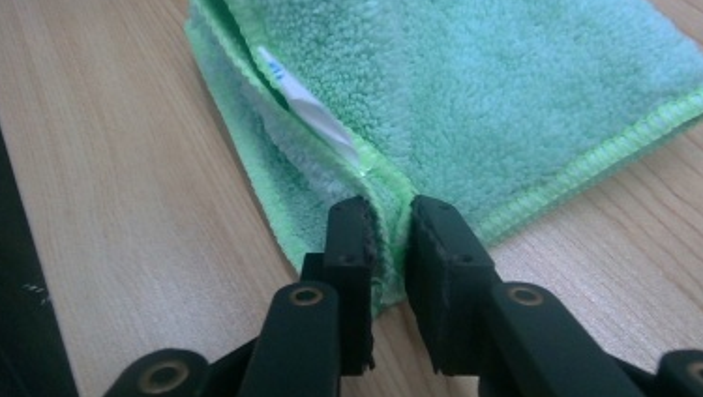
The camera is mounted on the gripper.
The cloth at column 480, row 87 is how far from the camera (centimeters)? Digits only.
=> 11.2
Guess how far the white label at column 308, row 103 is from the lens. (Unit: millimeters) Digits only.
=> 100
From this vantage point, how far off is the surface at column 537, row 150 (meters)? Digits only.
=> 0.100
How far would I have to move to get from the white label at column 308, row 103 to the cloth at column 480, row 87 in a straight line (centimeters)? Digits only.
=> 4.8
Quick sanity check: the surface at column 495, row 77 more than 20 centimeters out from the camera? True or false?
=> False.
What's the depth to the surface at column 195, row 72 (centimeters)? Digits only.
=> 16.1
